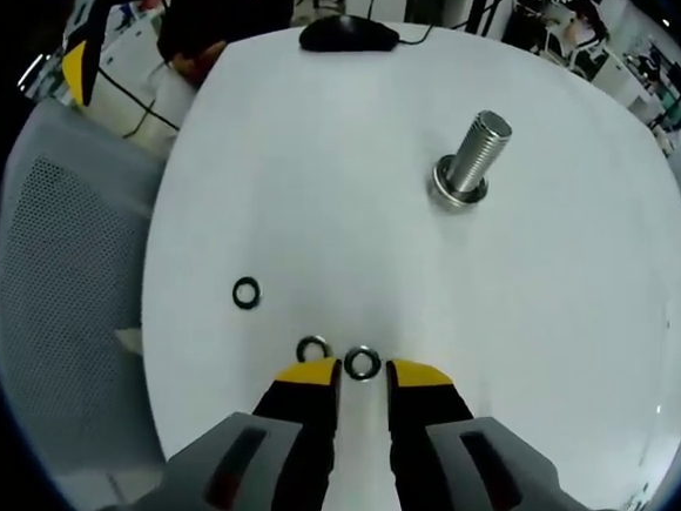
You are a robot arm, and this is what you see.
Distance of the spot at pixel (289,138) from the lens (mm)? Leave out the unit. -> 170
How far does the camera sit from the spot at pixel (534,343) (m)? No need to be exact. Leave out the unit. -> 0.12
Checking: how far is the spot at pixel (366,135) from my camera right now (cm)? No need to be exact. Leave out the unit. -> 17
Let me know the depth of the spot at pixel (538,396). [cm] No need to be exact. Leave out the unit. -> 11
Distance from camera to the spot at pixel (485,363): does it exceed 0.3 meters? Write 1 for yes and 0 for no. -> 0
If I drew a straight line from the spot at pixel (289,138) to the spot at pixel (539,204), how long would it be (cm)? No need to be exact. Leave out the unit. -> 20
